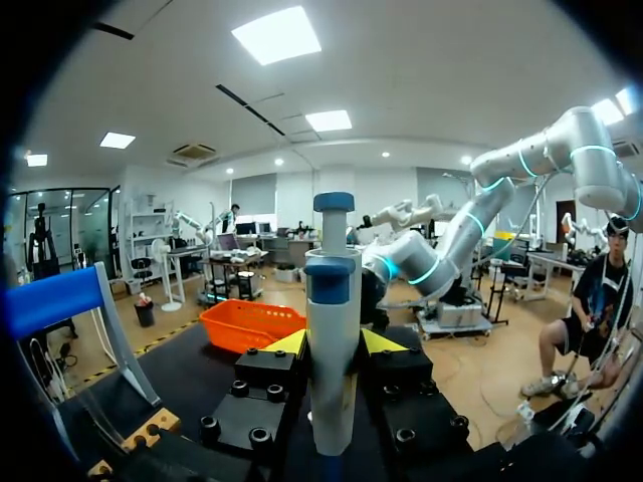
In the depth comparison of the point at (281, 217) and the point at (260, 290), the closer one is the point at (260, 290).
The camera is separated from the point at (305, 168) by 5.16 meters.
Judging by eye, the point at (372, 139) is 3.31 meters from the camera.
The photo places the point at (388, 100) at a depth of 2.11 meters.
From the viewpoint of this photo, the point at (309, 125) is 2.88 meters away.
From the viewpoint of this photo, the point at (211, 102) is 1.78 meters away.
